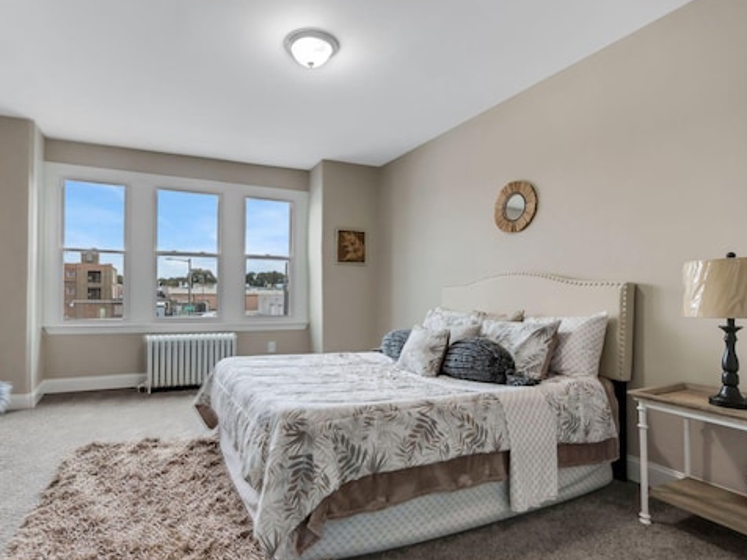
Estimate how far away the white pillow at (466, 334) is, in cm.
283.0
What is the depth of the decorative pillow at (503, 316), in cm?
309.6
